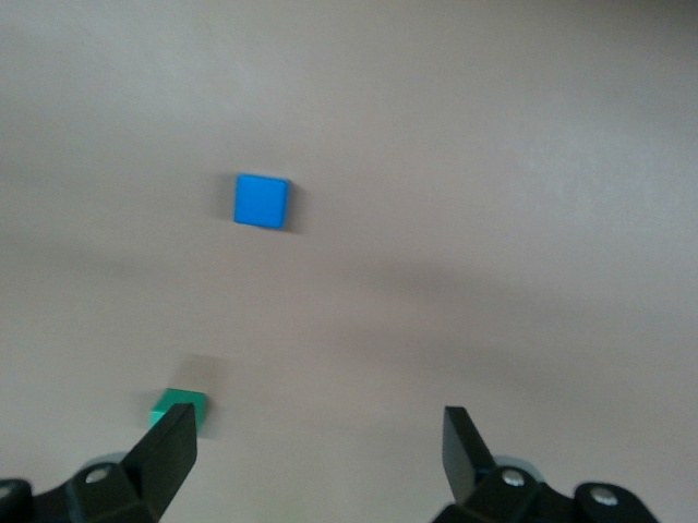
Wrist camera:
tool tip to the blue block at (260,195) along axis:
29 cm.
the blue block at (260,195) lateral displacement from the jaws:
8 cm to the left.
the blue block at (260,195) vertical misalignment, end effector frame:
10 cm up.
